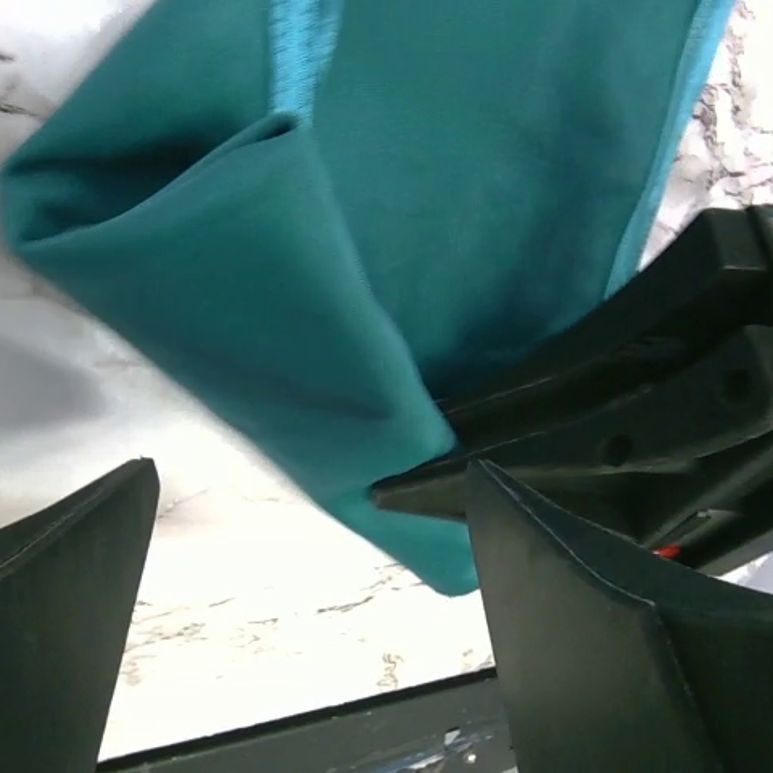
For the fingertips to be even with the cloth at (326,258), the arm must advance 3.0 centimetres.
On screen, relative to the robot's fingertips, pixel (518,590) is lower.
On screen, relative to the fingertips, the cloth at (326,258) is higher.
